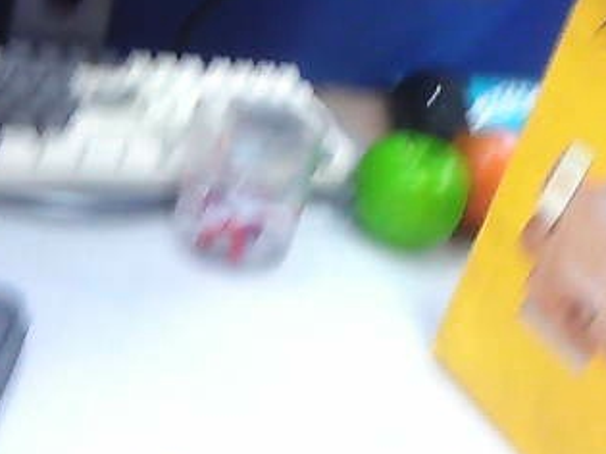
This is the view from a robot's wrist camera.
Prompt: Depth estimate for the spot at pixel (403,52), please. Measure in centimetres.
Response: Its depth is about 81.8 centimetres.

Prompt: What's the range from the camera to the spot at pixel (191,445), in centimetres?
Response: 39.2 centimetres from the camera.

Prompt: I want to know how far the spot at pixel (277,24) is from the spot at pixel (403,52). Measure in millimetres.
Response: It comes to 140 millimetres.

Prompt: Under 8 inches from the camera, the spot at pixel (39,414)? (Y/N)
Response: N

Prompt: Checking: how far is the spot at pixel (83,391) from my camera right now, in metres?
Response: 0.407 metres.

